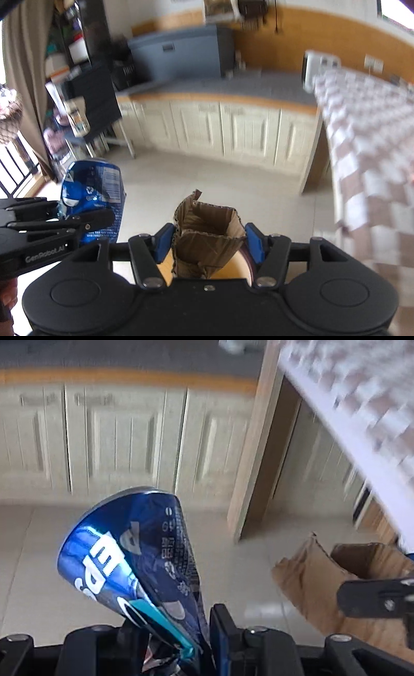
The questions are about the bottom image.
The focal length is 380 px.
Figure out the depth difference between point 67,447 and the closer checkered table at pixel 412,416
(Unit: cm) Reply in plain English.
Compared with the checkered table at pixel 412,416, point 67,447 is farther from the lens by 72.8 centimeters.

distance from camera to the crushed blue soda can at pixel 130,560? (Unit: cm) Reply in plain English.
The camera is separated from the crushed blue soda can at pixel 130,560 by 12.1 centimeters.

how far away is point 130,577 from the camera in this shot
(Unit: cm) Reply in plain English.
The z-distance from the camera to point 130,577 is 11.9 centimeters.

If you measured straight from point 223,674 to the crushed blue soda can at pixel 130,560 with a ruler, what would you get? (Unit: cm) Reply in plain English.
The crushed blue soda can at pixel 130,560 lies at a distance from point 223,674 of about 4.7 centimeters.

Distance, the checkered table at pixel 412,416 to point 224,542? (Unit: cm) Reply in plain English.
The distance separating the checkered table at pixel 412,416 and point 224,542 is roughly 90.3 centimeters.

